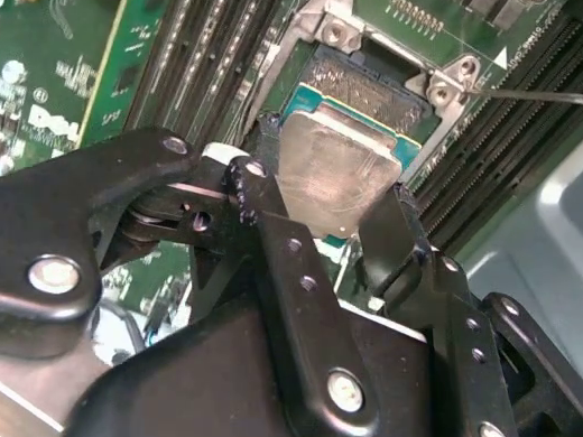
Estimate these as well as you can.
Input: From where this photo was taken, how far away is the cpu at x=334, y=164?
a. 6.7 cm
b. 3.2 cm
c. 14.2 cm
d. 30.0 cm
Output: c
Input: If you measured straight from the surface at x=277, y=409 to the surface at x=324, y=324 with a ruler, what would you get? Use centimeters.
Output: 1.5 cm
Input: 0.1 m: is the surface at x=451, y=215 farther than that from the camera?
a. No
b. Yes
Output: b
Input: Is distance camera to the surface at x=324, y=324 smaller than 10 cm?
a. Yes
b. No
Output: a
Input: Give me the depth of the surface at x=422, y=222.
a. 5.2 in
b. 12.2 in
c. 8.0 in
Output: c
